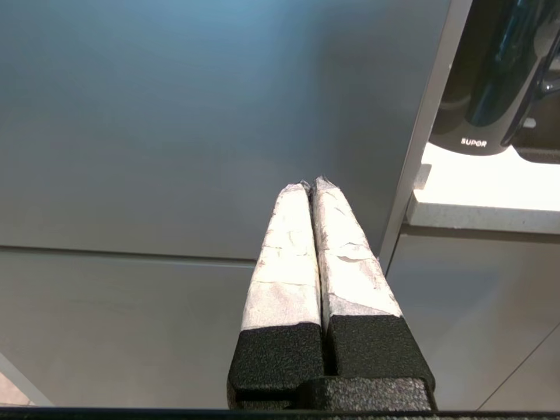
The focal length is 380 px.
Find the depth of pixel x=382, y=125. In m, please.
0.316 metres
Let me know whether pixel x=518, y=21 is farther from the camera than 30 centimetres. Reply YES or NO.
YES
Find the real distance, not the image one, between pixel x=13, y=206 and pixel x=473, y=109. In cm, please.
55.8 centimetres
